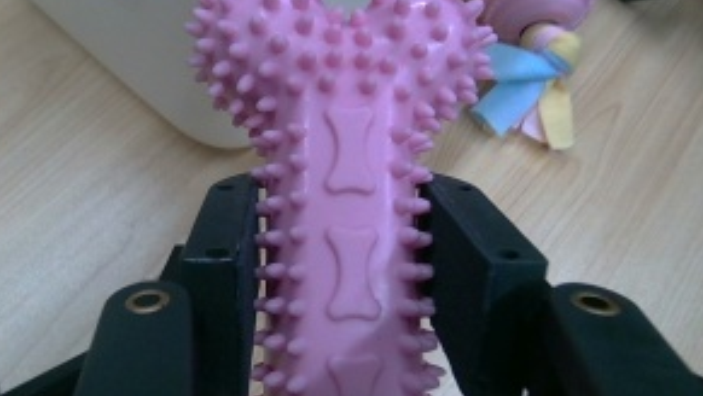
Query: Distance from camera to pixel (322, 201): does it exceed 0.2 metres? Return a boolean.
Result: false
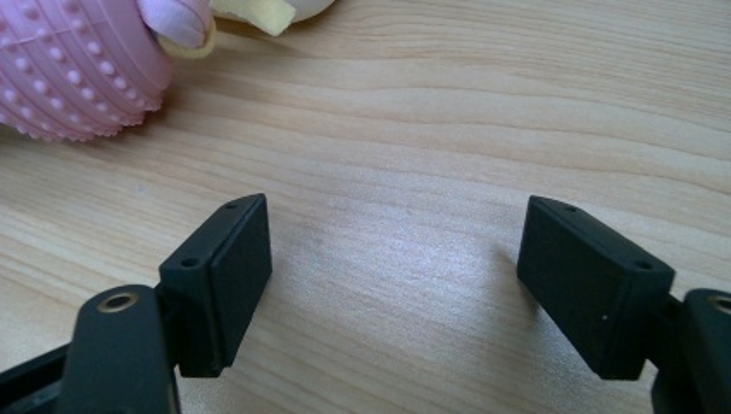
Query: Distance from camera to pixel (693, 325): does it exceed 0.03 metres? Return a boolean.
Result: true
